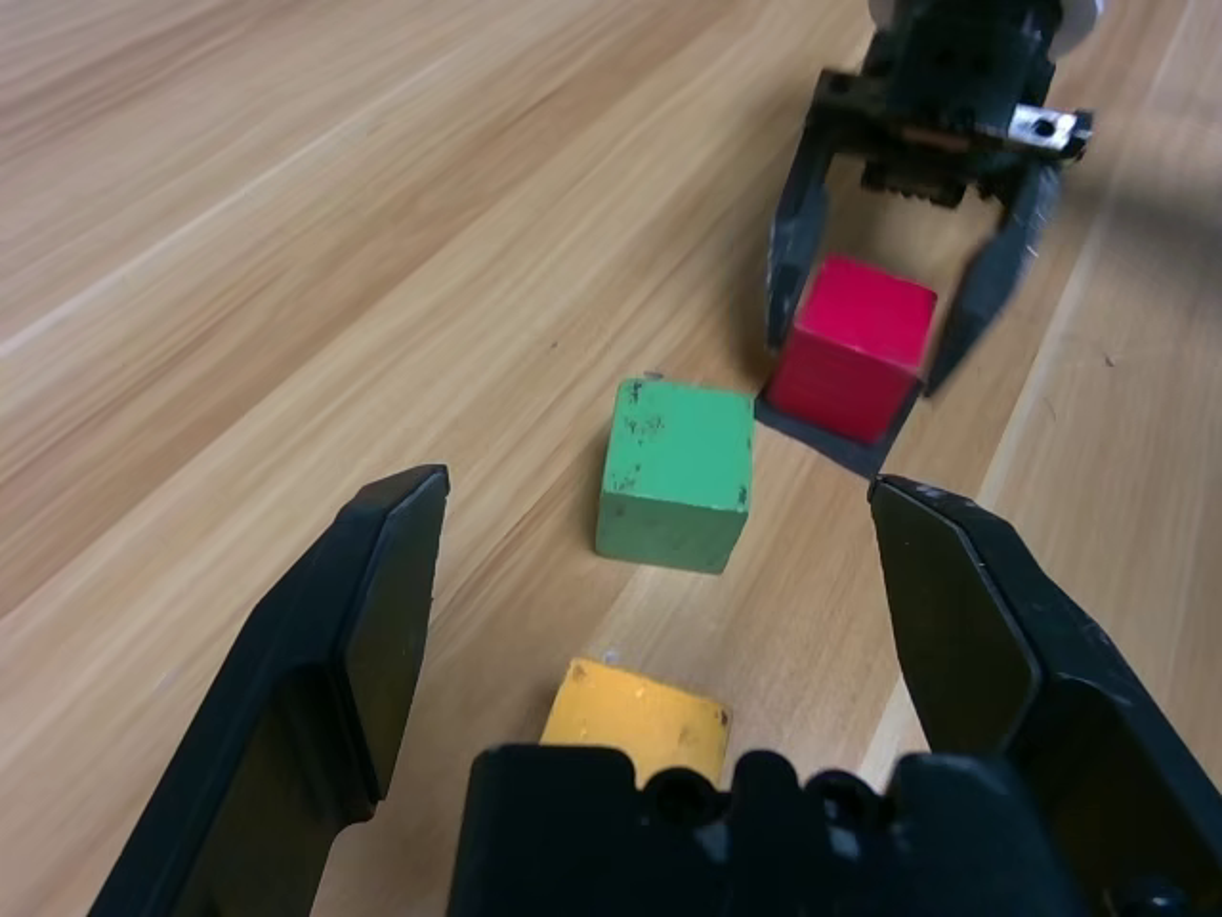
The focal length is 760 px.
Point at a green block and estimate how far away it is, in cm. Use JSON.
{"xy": [676, 476], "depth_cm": 19.8}
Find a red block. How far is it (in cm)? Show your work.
Pixel: (854, 344)
Endpoints: (825, 429), (885, 274)
Size in the image = √((885 − 825)² + (429 − 274)²) = 166 px
Actual size ≈ 5.3 cm
Depth = focal length × actual size ÷ size in the image = 760 × 5.3 ÷ 166 = 24.3 cm
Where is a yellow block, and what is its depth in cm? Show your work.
Pixel: (669, 726)
Endpoints: (556, 700), (722, 758)
Size in the image = √((722 − 556)² + (758 − 700)²) = 176 px
Actual size ≈ 3.7 cm
Depth = focal length × actual size ÷ size in the image = 760 × 3.7 ÷ 176 = 16.0 cm
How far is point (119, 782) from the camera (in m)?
0.184
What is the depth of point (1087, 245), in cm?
32.2
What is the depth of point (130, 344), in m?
0.261
